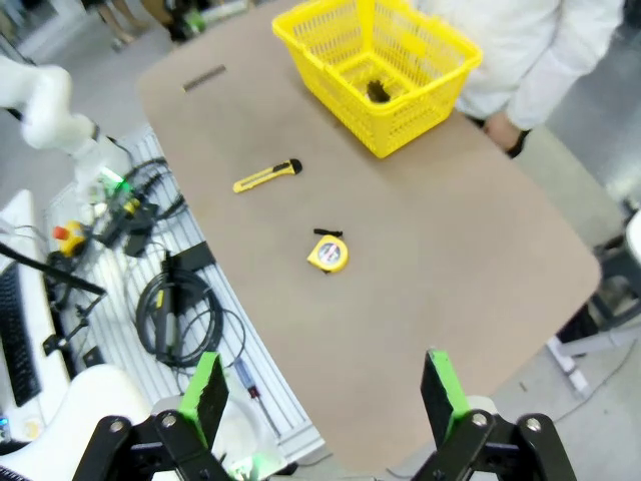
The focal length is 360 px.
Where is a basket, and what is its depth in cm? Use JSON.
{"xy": [346, 44], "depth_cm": 75.4}
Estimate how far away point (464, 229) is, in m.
0.621
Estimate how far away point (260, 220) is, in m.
0.685
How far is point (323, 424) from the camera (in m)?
0.539
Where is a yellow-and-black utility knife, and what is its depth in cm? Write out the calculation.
Position in the image: (290, 167)
Edges: (233, 190), (300, 163)
Apparent span = √((300 − 233)² + (190 − 163)²) = 72 px
Real span ≈ 14.4 cm
Depth = focal length × real span ÷ apparent span = 360 × 14.4 ÷ 72 = 72.0 cm
